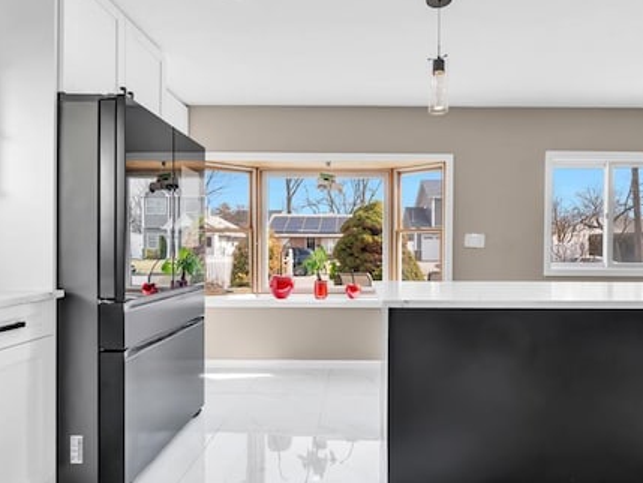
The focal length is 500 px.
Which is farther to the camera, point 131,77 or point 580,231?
point 580,231

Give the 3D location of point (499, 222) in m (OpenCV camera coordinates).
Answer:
(1.61, -0.17, 4.35)

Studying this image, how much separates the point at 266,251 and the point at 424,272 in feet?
5.04

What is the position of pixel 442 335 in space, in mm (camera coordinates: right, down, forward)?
(551, 424, 2196)

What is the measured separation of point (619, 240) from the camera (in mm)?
4318

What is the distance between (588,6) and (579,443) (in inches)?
88.0

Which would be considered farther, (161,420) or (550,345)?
(161,420)

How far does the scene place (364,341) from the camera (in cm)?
447

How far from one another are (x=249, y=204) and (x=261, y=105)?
92cm

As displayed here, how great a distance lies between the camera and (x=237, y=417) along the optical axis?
331 cm

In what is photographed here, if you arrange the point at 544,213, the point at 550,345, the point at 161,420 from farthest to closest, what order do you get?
1. the point at 544,213
2. the point at 161,420
3. the point at 550,345

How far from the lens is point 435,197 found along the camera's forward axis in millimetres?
4588

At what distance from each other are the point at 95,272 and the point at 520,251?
11.3 feet

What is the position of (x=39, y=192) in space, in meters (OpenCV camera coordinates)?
(-1.22, -0.21, 2.30)

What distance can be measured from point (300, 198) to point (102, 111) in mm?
2666

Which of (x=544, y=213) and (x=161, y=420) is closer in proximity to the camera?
(x=161, y=420)

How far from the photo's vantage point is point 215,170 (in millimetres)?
4741

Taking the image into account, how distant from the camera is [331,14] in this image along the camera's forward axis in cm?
280

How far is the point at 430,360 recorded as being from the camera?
7.22 ft

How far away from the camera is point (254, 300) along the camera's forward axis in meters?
4.40

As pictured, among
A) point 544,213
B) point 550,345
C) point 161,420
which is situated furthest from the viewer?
point 544,213

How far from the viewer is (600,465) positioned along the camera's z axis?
6.97ft

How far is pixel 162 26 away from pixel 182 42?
22 centimetres
